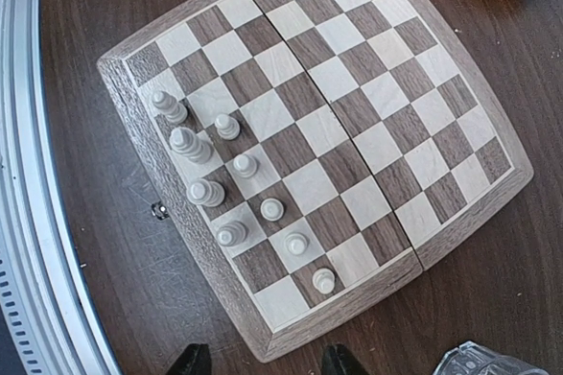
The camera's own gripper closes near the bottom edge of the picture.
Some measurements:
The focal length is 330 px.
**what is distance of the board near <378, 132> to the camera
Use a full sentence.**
The range from the camera to the board near <378, 132> is 228 mm.

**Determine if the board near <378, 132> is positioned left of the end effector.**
No.

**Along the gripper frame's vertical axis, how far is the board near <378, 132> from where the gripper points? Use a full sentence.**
In the gripper's frame, the board near <378, 132> sits relative to its pointing line, up or down, at 32 mm up.

